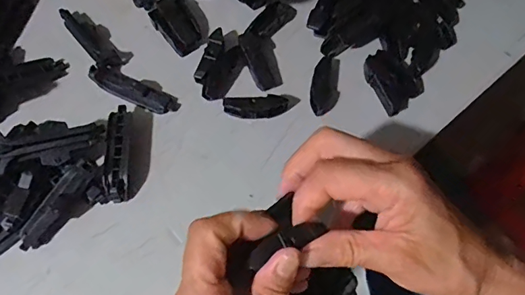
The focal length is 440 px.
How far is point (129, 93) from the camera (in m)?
0.364
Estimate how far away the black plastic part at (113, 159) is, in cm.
34.3
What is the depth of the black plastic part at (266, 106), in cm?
36.5
